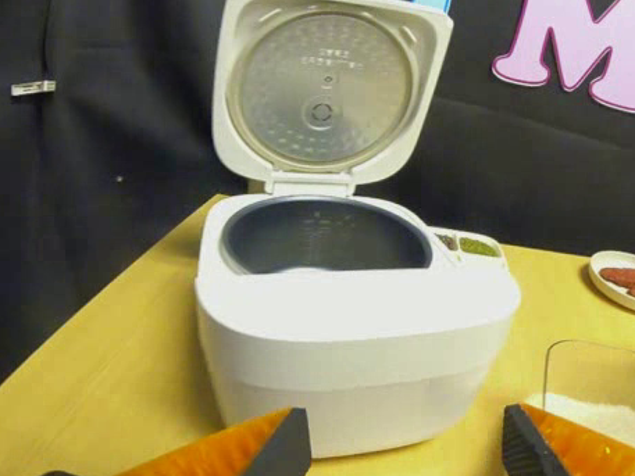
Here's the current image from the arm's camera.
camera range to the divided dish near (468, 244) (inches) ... 29.2
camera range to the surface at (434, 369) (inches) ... 11.1
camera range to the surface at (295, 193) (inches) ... 20.6
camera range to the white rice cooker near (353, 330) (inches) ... 10.0
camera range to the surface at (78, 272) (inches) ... 36.1
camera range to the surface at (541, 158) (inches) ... 30.0
